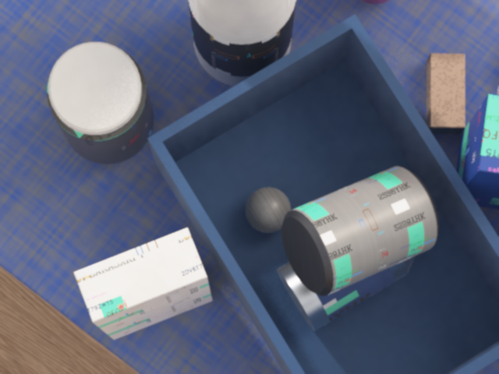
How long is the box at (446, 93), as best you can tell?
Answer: 0.2 ft
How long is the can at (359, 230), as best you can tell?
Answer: 0.4 ft
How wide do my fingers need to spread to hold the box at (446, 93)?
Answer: 0.1 ft
